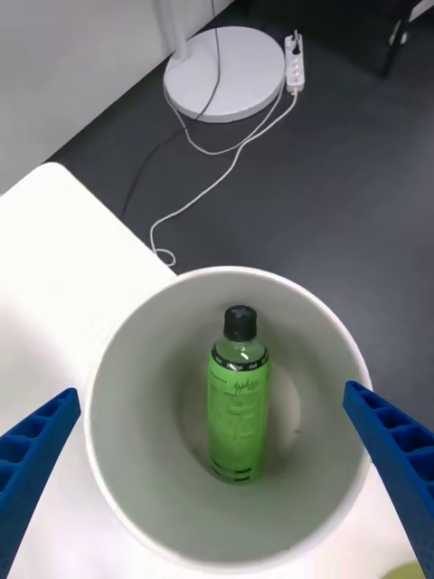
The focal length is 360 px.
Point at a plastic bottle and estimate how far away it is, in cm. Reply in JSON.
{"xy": [239, 371], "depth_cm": 32.8}
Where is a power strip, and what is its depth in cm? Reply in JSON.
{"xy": [294, 57], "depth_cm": 162.8}
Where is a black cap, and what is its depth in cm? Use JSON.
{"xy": [237, 322], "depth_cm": 32.4}
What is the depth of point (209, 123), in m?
1.613
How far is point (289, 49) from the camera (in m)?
1.651
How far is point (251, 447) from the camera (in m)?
0.370
